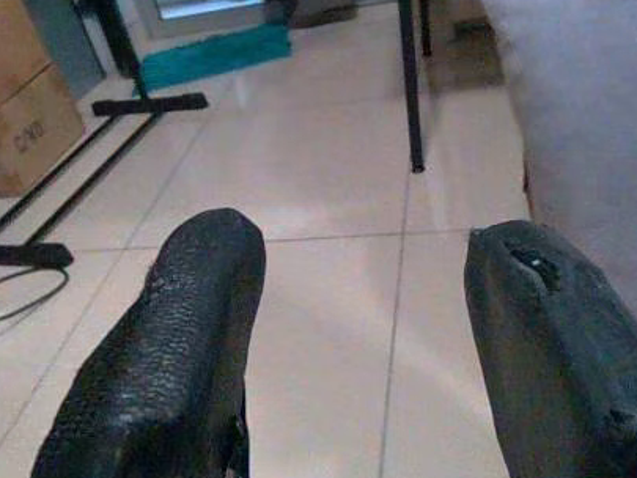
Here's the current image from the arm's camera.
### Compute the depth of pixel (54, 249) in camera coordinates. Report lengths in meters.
Around 1.226 m

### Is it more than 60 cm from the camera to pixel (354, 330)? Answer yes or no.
Yes

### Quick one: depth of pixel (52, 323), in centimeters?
Around 110.8 cm

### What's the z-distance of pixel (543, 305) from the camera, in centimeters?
Around 7.4 cm

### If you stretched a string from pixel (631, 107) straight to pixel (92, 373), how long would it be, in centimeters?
Around 28.2 cm

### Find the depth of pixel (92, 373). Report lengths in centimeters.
Around 6.5 cm

